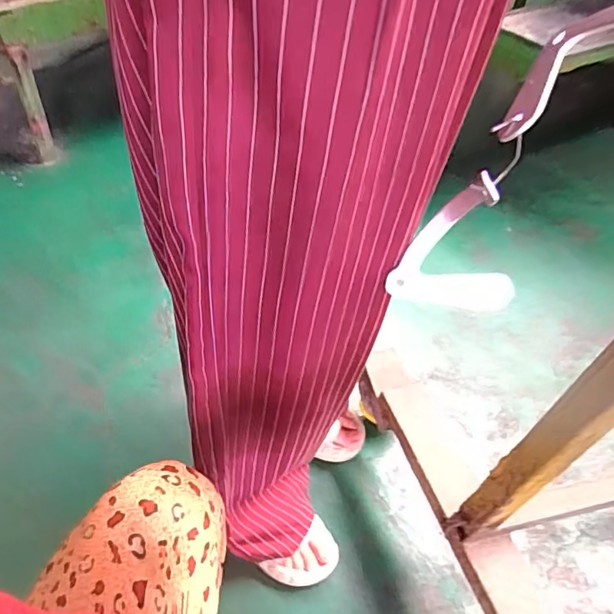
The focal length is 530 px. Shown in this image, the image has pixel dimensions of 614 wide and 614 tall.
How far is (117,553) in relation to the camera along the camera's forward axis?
0.33 meters

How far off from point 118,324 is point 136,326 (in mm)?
35

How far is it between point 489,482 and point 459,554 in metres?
0.13

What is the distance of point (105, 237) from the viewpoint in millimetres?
1106

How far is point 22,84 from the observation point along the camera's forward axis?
3.743ft

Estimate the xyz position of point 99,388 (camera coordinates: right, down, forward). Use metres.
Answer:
(-0.369, 0.145, 0.868)

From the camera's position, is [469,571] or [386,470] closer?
[469,571]

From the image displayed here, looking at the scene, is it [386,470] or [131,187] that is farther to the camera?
[131,187]

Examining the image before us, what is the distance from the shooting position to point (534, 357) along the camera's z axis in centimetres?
104.5

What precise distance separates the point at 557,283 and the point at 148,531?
1.04 metres

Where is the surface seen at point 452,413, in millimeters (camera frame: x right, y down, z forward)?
(227, 180, 907)

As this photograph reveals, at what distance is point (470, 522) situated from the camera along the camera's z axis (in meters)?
0.57

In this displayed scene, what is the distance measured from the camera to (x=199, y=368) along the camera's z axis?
36.8 cm

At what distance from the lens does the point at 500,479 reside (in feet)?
1.68

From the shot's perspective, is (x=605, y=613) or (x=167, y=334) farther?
(x=167, y=334)

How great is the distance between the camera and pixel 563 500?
0.63 metres

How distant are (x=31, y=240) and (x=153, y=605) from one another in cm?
100.5

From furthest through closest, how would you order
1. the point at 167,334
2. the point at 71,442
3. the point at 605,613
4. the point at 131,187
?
1. the point at 131,187
2. the point at 167,334
3. the point at 71,442
4. the point at 605,613

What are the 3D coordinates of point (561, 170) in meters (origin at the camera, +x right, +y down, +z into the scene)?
(0.579, -0.310, 1.410)

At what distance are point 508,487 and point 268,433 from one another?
221 mm

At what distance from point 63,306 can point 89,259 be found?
5.27 inches

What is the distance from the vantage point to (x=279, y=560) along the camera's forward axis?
0.66m

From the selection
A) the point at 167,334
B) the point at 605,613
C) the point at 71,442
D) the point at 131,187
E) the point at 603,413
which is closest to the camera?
the point at 603,413
